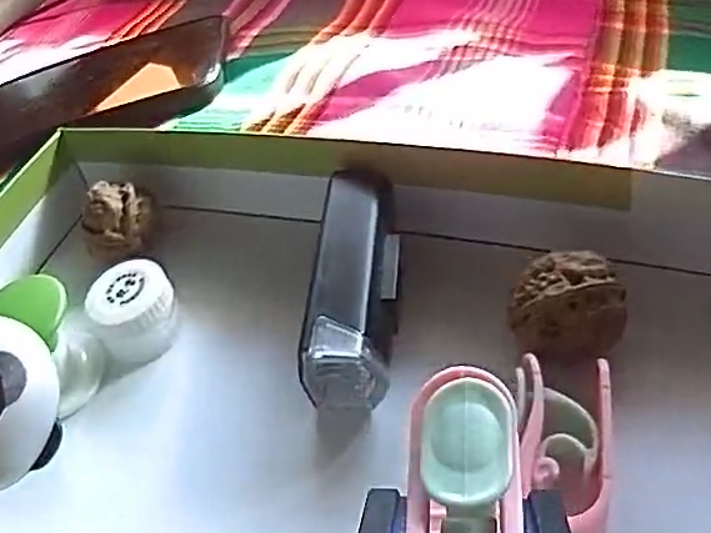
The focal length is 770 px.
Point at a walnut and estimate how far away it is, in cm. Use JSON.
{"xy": [567, 302], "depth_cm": 18.4}
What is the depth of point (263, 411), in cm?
20.2
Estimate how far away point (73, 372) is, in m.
0.213
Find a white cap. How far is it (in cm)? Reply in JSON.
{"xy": [130, 302], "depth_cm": 21.0}
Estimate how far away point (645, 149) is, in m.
0.256
